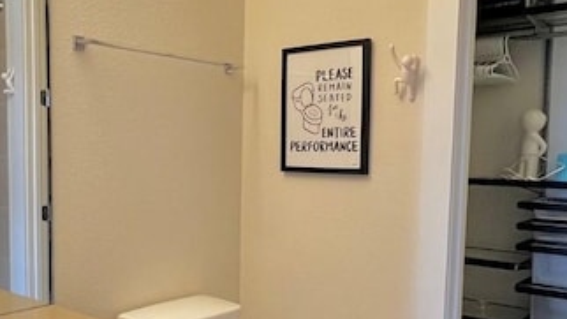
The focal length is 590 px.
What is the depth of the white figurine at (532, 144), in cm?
286.3
